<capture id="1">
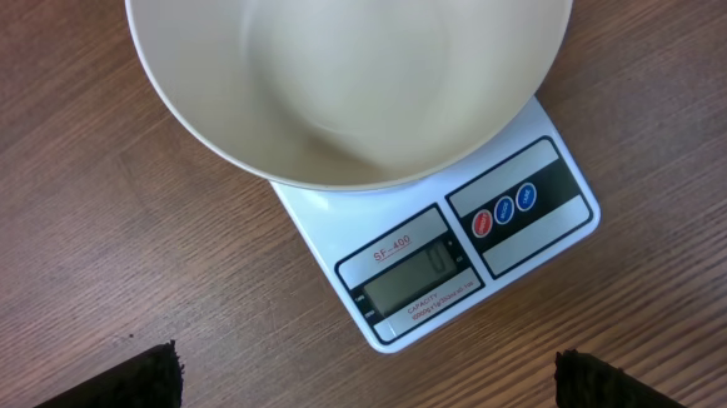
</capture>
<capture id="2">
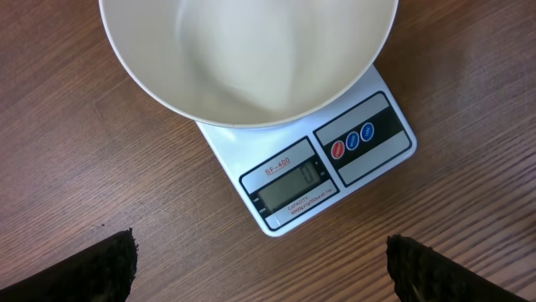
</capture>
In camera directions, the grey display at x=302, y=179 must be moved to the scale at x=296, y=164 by 0.005 m left, 0.013 m up and 0.001 m back.
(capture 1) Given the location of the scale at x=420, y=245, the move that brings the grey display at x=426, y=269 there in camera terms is 0.003 m left, 0.013 m up and 0.001 m back.
